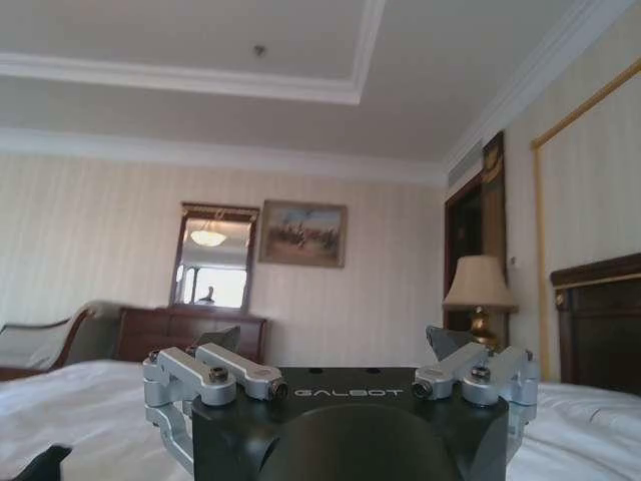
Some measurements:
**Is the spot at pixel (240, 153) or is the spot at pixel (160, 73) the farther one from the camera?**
The spot at pixel (240, 153).

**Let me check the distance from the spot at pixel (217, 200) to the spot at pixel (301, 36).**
176 centimeters.

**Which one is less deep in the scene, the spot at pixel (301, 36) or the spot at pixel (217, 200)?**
The spot at pixel (301, 36).

